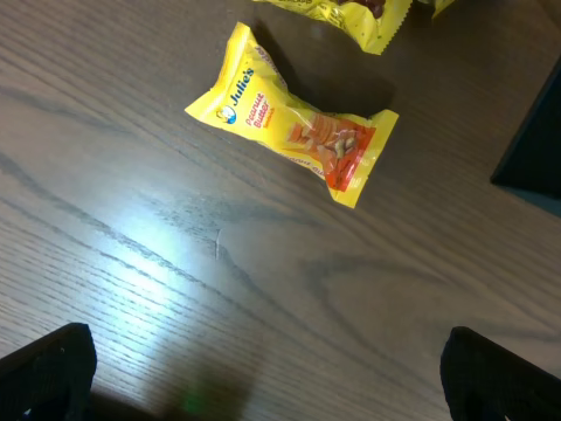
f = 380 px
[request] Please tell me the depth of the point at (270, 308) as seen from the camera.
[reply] About 27.9 centimeters.
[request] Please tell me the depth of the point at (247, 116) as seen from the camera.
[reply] About 22.6 centimeters.
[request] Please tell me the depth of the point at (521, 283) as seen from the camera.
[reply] About 28.9 centimeters.
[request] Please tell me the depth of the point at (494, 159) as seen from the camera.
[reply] About 27.2 centimeters.
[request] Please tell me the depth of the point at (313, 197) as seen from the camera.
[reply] About 26.7 centimeters.
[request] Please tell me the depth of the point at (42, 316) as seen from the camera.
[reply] About 26.7 centimeters.
